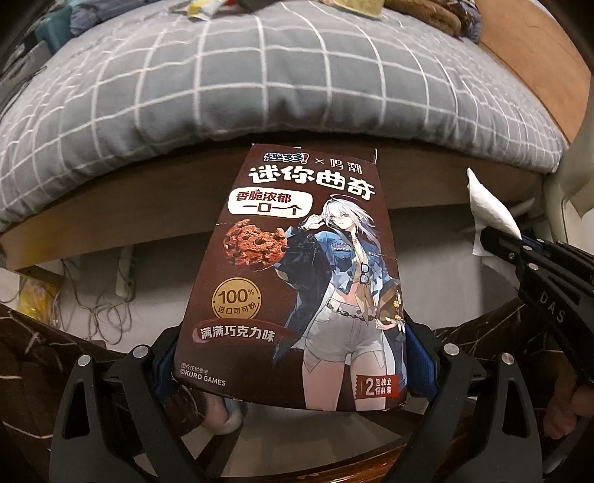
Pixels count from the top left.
the surface at column 339, row 211 depth (from camera) (millimeters) = 112
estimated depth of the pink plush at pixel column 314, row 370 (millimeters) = Can't see any pink plush.
the dark brown cookie box at pixel column 293, row 275 distance from viewpoint (millimeters) = 90
camera-to-surface at column 137, row 229 distance (millimeters) = 281
